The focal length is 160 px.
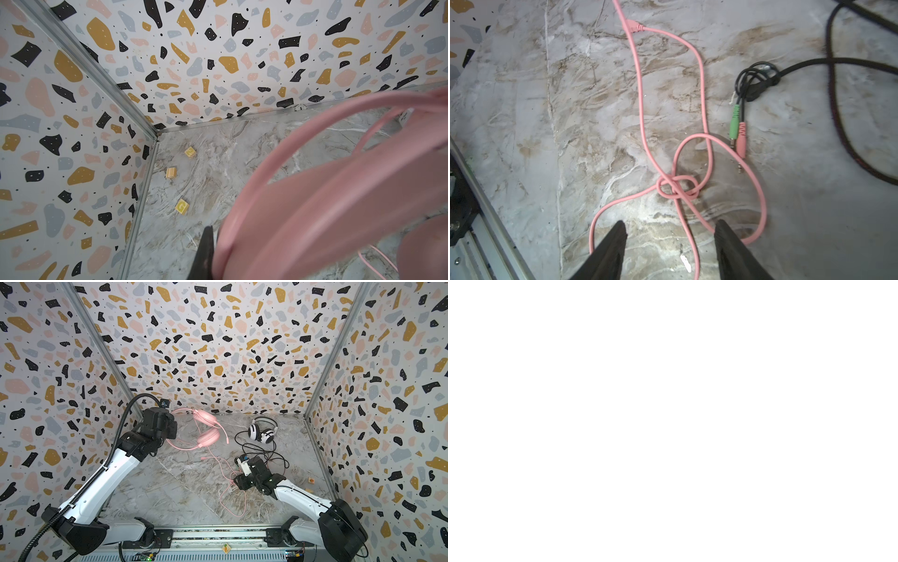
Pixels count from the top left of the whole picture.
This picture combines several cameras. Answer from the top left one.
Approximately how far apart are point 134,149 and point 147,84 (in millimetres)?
225

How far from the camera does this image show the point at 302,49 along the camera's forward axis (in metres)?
0.41

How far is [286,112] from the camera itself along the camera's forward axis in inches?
21.88

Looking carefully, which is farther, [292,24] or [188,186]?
[188,186]

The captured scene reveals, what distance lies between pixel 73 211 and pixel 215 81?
0.48 meters

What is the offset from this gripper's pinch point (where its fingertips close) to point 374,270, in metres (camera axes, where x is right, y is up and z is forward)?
(0.296, -0.169, 0.206)

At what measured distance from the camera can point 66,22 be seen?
1.181 feet

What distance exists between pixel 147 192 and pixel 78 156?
20.5cm

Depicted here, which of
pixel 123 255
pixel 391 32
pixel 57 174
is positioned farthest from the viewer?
pixel 123 255

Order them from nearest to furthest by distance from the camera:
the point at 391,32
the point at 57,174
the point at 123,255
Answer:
the point at 57,174
the point at 391,32
the point at 123,255

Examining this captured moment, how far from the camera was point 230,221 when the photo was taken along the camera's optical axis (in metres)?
0.06

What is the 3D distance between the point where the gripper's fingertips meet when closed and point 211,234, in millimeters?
13

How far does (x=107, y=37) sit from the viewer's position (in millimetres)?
387

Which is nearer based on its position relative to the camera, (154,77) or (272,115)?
(154,77)

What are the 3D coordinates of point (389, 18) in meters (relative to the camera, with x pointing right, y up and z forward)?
(0.383, 0.274, 0.358)

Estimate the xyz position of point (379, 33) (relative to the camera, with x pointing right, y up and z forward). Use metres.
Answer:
(0.384, 0.258, 0.383)

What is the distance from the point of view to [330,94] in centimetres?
52.2

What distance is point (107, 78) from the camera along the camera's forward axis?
1.511 feet

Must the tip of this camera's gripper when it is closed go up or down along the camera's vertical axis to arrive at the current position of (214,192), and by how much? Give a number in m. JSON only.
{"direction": "down", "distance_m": 0.073}

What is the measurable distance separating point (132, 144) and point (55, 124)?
22.2cm

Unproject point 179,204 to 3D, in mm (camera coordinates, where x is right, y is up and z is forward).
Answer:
(-118, -152, 448)

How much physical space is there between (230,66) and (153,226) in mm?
479

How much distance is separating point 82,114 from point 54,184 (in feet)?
0.56

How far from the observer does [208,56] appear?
0.42 m

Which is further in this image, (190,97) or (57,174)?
(190,97)

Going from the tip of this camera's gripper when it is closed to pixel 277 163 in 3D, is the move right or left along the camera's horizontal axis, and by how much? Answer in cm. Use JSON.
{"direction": "right", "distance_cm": 2.0}

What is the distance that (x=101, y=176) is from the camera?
0.45 m
